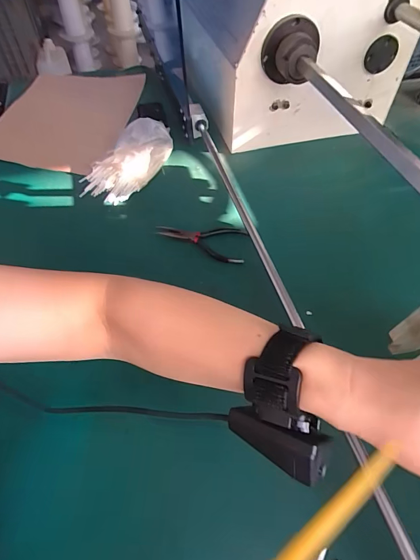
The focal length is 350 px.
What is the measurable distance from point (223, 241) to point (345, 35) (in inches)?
14.44

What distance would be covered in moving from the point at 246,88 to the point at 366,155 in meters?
0.230

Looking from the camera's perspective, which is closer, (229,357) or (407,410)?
(407,410)

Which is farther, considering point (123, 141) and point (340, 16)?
point (123, 141)

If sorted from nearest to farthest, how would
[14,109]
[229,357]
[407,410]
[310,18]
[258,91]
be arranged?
[407,410], [229,357], [310,18], [258,91], [14,109]

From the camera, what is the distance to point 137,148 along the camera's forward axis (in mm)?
590

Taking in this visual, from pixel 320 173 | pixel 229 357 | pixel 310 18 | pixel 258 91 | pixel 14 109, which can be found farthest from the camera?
pixel 14 109

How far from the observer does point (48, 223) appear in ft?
1.772

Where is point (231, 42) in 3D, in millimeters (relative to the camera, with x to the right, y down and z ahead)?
(33, -367, 538)

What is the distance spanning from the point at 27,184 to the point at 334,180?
52.1 cm

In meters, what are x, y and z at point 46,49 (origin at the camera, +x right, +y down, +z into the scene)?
(-0.993, -1.402, 2.115)

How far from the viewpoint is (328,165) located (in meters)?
0.614

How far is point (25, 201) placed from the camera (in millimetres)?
551

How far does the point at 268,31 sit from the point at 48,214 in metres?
0.418

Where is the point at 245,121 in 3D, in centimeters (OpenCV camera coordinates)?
(6.0, -26.8, 58.8)

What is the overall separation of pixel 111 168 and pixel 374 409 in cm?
52.8

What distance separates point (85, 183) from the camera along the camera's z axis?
22.62 inches

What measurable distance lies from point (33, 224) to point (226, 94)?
0.497 meters

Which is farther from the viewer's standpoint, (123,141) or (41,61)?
(41,61)

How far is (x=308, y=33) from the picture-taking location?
19.57 inches

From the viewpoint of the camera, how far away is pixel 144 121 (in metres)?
0.597

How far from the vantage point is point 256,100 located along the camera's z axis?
568 millimetres

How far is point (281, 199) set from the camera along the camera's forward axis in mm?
636
